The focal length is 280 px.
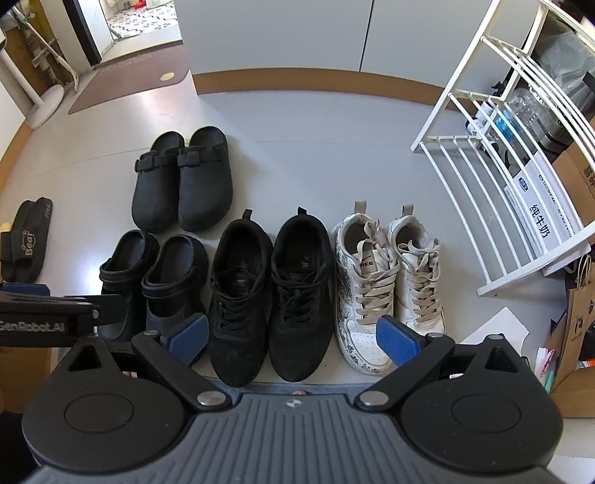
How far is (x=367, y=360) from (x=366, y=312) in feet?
0.262

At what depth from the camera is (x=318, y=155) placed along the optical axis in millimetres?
634

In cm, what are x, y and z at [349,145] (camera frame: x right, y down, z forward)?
(13.4, -27.1, 65.0)

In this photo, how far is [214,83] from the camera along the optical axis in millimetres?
688

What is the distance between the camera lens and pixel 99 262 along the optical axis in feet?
1.727

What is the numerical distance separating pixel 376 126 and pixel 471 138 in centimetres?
29.3

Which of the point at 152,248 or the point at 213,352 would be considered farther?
the point at 152,248

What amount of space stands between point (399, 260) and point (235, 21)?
2.206ft

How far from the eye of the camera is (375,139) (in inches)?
26.06

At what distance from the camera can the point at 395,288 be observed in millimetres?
445

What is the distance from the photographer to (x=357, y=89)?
2.348 feet

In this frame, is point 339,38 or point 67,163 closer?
point 339,38

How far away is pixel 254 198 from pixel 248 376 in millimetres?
363

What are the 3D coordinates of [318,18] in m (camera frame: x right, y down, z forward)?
(0.054, -0.577, 0.493)

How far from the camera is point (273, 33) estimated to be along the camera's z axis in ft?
1.764

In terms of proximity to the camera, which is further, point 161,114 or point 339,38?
point 161,114

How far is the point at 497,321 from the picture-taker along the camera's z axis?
1.602ft

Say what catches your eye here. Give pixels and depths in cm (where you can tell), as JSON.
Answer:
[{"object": "white wire rack", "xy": [498, 156]}, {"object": "brown paper bag", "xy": [578, 305]}, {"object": "pale floor", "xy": [316, 156], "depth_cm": 63.3}]
